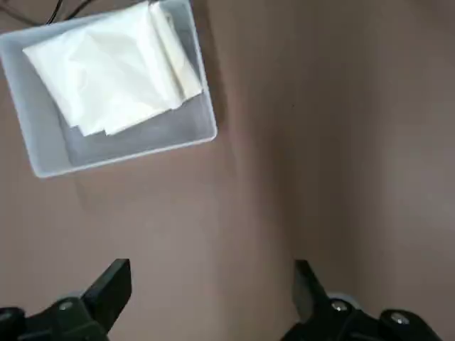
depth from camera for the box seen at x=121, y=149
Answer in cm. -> Estimated at 57.2 cm.
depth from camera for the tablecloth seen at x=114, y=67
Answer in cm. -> Estimated at 48.3 cm.
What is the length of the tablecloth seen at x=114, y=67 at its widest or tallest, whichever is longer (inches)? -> close to 10.0 in
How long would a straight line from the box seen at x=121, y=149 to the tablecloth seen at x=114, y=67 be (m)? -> About 0.164 m, straight-line.
